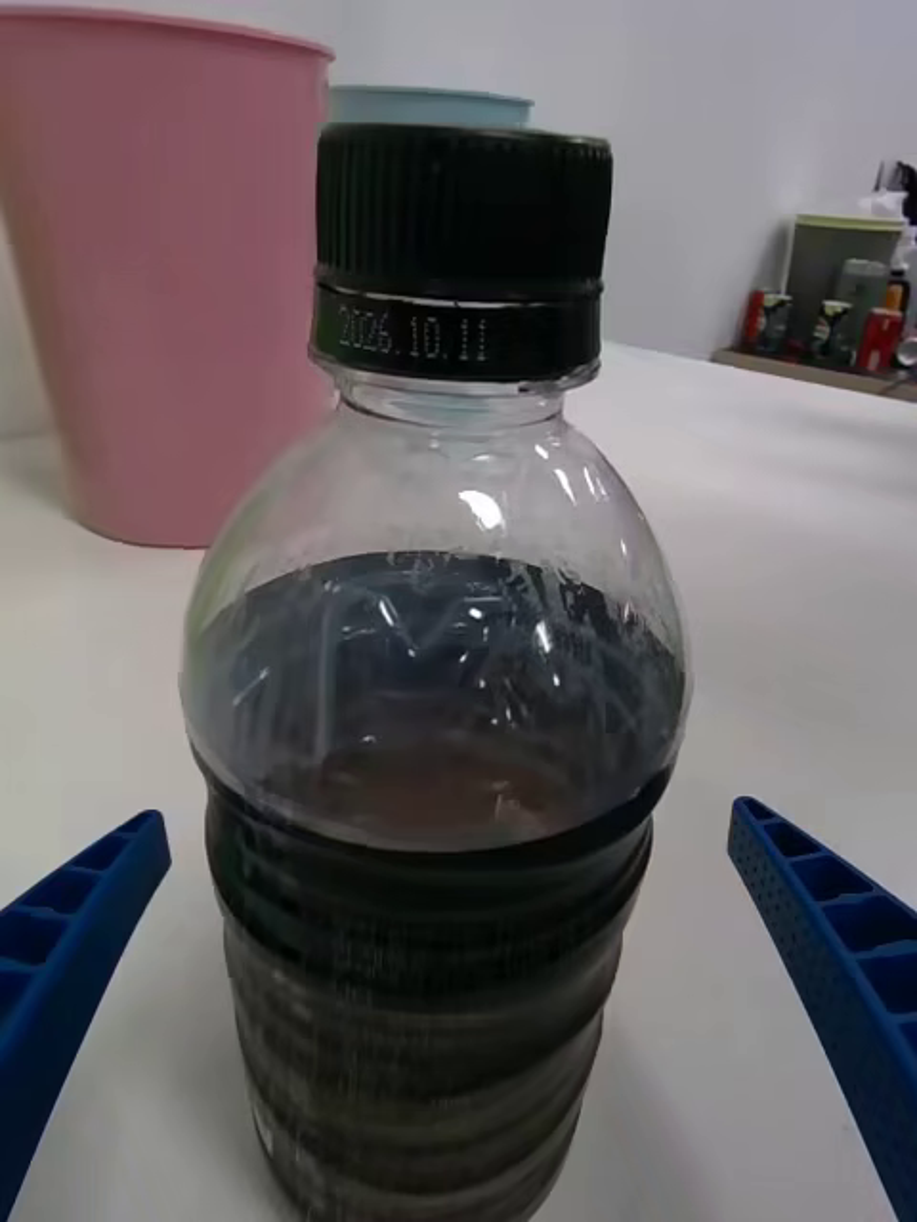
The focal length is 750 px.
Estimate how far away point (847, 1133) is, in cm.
16.5
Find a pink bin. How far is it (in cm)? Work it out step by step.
Pixel: (163, 268)
Endpoints: (160, 546), (166, 17)
Size in the image = √((166 - 160)² + (546 - 17)²) = 529 px
Real size ≈ 22.8 cm
Distance from the camera = focal length · real size / size in the image = 750 · 22.8 / 529 = 32.3 cm
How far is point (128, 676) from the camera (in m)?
0.301
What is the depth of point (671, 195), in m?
1.114
